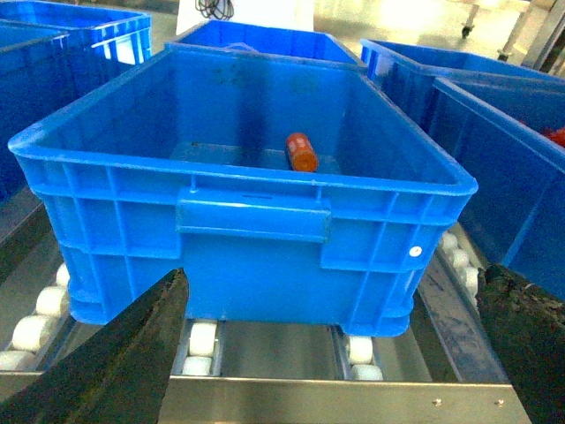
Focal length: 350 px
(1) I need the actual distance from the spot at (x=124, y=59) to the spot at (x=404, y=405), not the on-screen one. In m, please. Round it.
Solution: 0.88 m
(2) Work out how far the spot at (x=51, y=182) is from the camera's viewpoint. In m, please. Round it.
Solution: 0.23 m
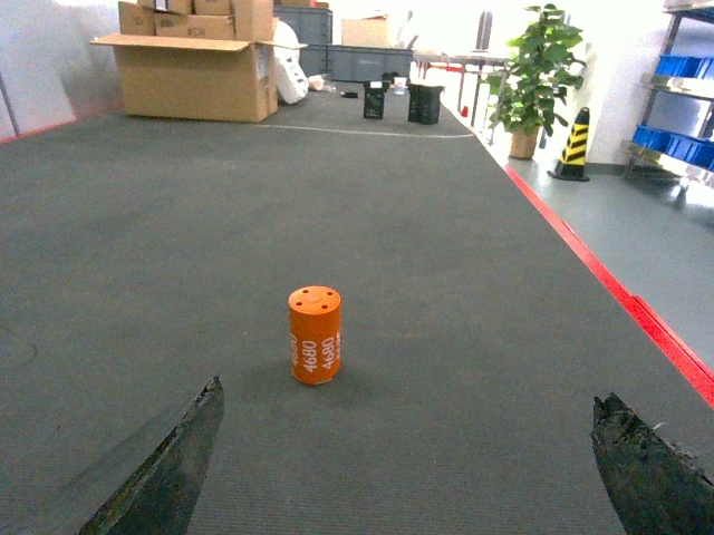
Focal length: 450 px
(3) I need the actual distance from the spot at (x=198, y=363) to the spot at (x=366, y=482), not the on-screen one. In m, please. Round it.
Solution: 0.19 m
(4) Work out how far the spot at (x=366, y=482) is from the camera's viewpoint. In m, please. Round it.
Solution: 0.31 m
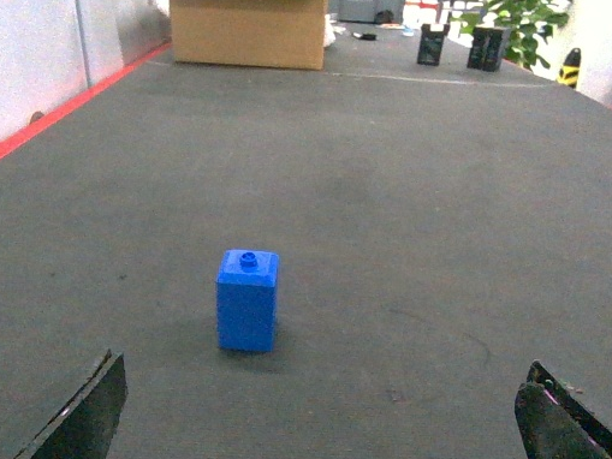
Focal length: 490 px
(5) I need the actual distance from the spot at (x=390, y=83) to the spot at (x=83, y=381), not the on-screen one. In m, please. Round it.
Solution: 1.38 m
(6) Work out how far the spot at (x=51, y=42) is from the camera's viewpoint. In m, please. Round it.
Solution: 0.97 m
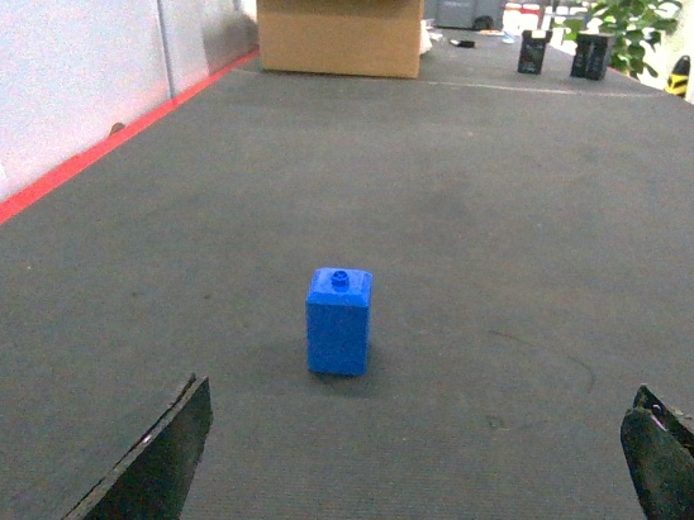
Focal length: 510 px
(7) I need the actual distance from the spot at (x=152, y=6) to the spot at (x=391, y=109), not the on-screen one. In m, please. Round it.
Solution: 0.54 m
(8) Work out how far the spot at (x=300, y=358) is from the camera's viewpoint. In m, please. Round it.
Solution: 0.42 m
